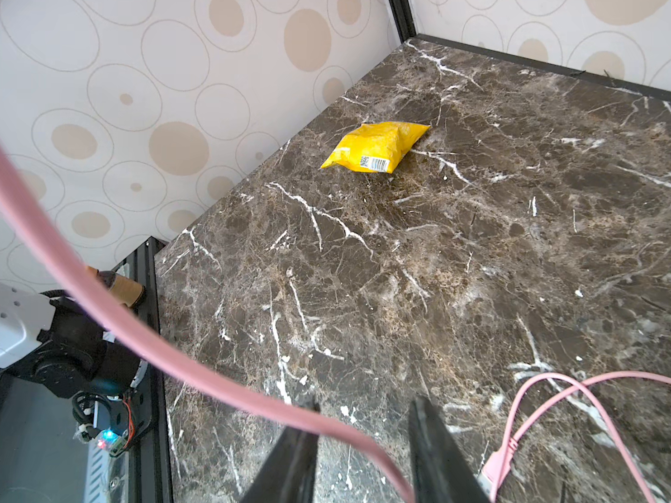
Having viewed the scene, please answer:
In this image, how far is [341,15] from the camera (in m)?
0.628

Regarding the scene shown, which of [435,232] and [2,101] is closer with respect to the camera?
[435,232]

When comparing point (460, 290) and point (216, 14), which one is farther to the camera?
point (216, 14)

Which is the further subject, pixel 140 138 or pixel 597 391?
pixel 140 138

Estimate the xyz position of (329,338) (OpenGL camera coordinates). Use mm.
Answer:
(-5, -97, -371)

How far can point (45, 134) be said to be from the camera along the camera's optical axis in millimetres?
550

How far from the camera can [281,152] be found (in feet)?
2.123

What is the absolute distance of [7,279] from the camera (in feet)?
2.143

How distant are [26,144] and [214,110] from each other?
11.59 inches

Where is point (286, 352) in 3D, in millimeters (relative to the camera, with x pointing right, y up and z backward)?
(-58, -117, -391)

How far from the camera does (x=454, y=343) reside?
298mm

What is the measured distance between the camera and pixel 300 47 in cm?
63.1

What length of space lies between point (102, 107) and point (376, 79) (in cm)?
50.0

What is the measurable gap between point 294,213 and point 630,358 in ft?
1.473

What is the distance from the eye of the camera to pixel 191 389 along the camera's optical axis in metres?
0.438

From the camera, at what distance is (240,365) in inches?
16.44

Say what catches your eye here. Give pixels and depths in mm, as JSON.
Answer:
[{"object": "plug", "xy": [496, 466], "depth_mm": 235}]

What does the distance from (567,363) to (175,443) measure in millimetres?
447
